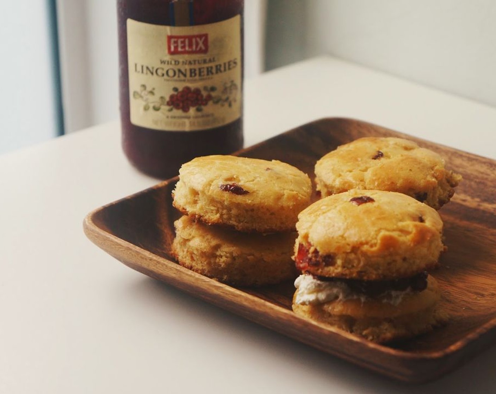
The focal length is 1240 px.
- Please tell me how long the whipped cream filling is.
- 5.1 cm
- How far do you reckon the jar label located at 184,75 is from the whipped cream filling located at 337,292?
- 20.0 cm
- Hey, how wide's the jar label?
- 6.4 cm
- Ranking the whipped cream filling and the jar label by distance from the camera, which comes out farther?
- The jar label
